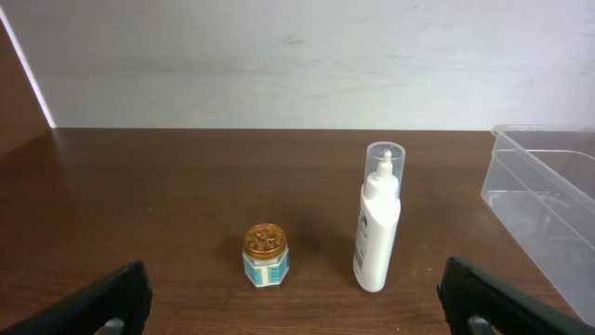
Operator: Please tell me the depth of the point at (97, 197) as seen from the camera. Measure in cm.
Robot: 42.9
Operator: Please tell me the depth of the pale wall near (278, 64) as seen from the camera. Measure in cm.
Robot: 57.1
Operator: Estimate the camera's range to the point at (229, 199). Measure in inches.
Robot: 16.6
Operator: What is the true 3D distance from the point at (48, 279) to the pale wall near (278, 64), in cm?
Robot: 46.2
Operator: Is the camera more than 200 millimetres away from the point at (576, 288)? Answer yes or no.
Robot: yes
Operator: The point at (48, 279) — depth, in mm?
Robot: 304
